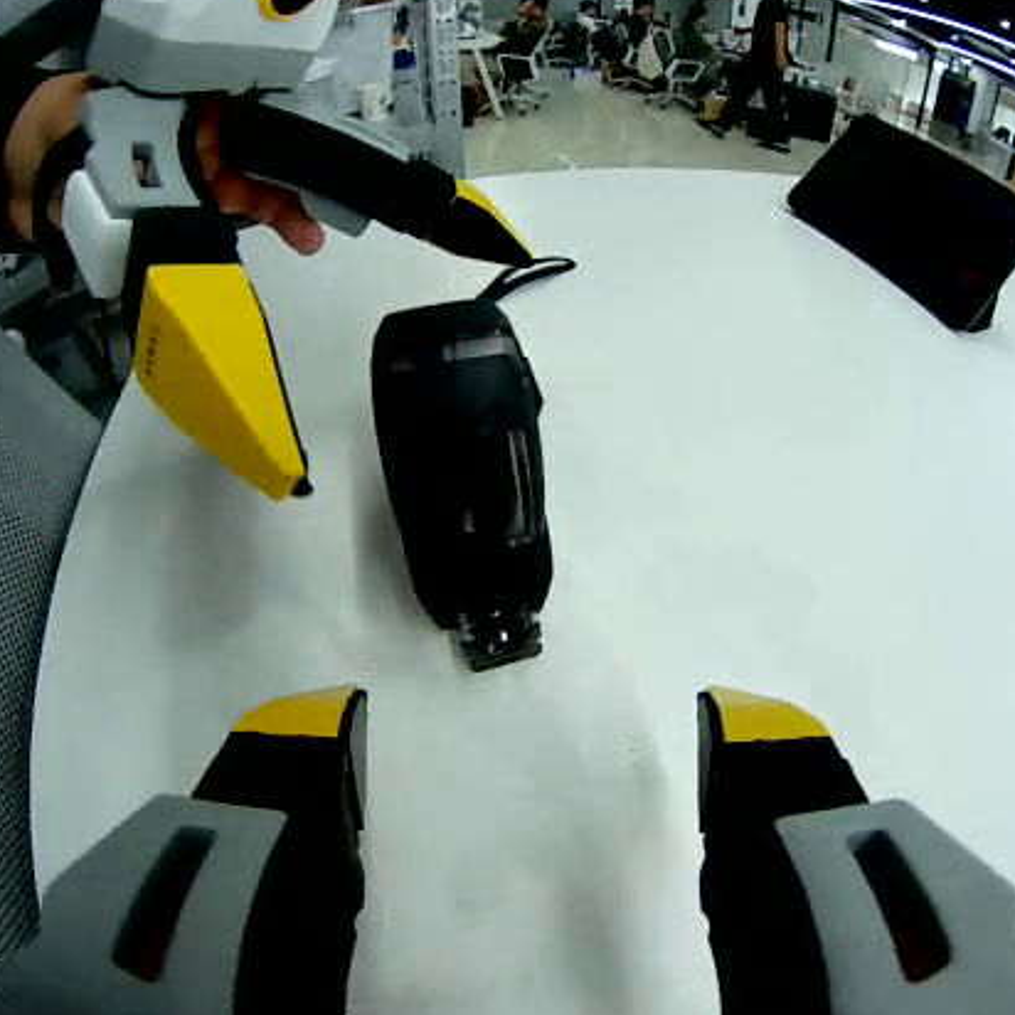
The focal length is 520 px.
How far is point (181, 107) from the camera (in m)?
0.11
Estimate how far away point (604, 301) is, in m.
0.30
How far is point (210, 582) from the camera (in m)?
0.18
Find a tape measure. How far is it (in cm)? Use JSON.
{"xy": [464, 474], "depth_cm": 13.6}
